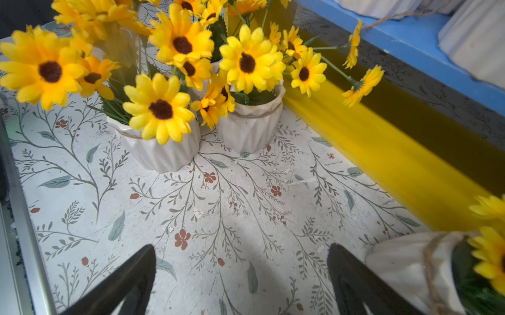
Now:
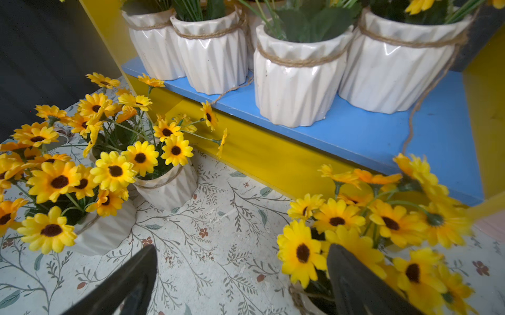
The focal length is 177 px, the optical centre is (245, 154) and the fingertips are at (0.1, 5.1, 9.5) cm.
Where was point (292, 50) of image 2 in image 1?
out of view
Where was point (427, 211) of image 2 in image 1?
out of view
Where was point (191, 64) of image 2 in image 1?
out of view
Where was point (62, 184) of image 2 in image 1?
[186, 50]
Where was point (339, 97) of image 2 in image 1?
out of view
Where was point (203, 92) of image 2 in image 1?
[353, 10]
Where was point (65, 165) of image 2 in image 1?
[192, 25]
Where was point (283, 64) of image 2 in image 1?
out of view
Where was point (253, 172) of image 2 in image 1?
[345, 144]
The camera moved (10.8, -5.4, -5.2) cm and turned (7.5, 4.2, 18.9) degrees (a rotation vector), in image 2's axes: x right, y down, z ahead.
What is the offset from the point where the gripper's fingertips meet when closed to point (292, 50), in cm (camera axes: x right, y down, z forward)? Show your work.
Same point in image 1: out of view, so can't triangulate
Depth by eye ≈ 14.8 cm
Right of the camera ≈ 3.9 cm
Down from the camera ≈ -8.1 cm
Offset = (right, down, depth) − fingertips = (3.9, -8.1, 14.8) − (0.1, 5.1, 9.5) = (3.8, -13.2, 5.3) cm
If I closed now, would that point be between the fingertips? no
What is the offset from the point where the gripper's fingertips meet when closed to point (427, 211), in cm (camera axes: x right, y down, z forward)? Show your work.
Same point in image 1: out of view, so can't triangulate
Depth by eye ≈ 12.6 cm
Right of the camera ≈ 12.9 cm
Down from the camera ≈ 3.8 cm
Offset = (right, down, depth) − fingertips = (12.9, 3.8, 12.6) − (0.1, 5.1, 9.5) = (12.8, -1.3, 3.1) cm
If I closed now, would that point be between the fingertips? no
